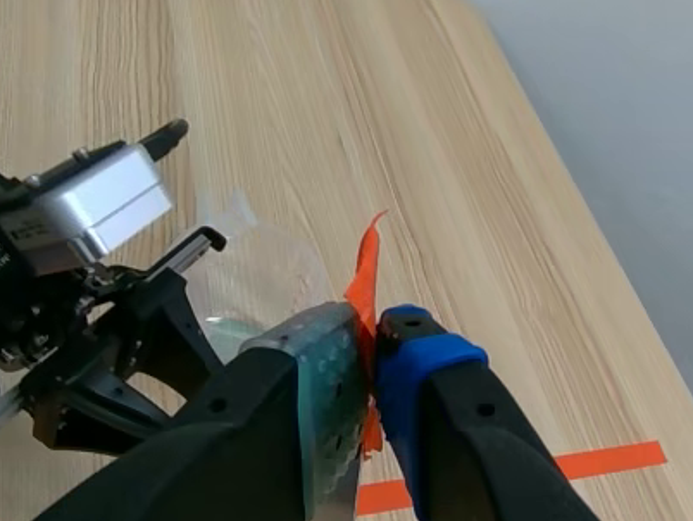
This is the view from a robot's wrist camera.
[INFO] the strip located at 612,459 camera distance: 0.491 m
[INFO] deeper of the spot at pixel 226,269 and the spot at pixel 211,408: the spot at pixel 226,269
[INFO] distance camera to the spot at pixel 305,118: 0.668 m
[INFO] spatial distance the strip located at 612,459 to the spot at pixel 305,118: 0.416 m
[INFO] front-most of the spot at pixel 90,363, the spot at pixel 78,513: the spot at pixel 78,513
